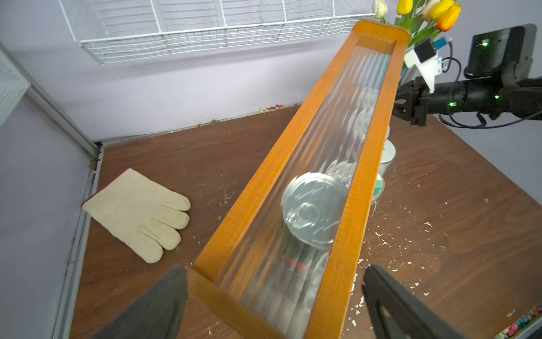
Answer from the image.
**Question:** Report the depth value at the surface at column 314, row 124. Use millimetres. A rough figure will do.
**Answer:** 195

**Question:** Based on this photo, what's the distance between the surface at column 183, row 133 and the cream glove seen at column 137, row 212? Use millimetres. A rough figure will do.
**Answer:** 263

**Question:** Depth to the cream glove seen at column 137, row 212, please. Use millimetres. A rough figure will do.
**Answer:** 440

